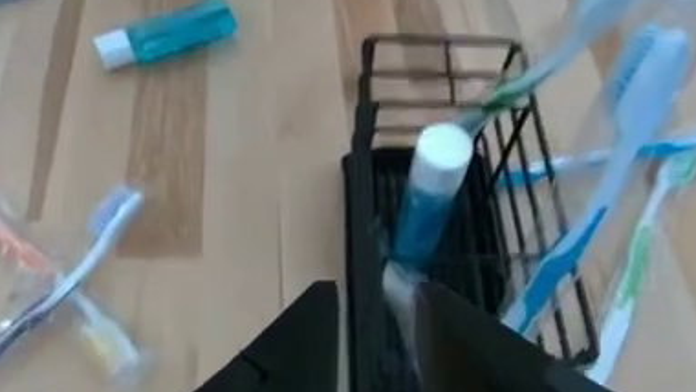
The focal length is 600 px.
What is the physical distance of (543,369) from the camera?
0.233 ft

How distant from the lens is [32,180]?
334 millimetres

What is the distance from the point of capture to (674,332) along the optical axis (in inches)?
12.41

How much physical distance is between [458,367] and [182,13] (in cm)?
35.9

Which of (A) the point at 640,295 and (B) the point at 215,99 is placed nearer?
(A) the point at 640,295

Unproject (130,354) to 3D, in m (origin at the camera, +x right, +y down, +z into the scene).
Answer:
(-0.105, 0.076, 0.279)

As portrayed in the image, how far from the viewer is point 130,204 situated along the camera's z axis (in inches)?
12.20

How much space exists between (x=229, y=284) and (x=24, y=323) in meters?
0.101

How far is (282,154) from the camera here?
0.357m

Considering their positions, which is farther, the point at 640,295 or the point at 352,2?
the point at 352,2

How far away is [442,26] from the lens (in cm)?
42.5

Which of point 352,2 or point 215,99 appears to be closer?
point 215,99

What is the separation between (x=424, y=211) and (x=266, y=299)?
10.1cm

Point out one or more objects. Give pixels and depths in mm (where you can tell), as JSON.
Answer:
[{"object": "teal toothpaste tube", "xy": [427, 193], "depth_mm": 252}, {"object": "wrapped brush", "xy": [398, 292]}, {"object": "small black wire caddy", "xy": [469, 239]}]

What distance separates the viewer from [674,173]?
1.181 feet

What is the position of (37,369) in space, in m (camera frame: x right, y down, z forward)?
(-0.151, 0.084, 0.280)

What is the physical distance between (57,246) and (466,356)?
11.57 inches

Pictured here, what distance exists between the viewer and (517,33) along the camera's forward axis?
0.426m
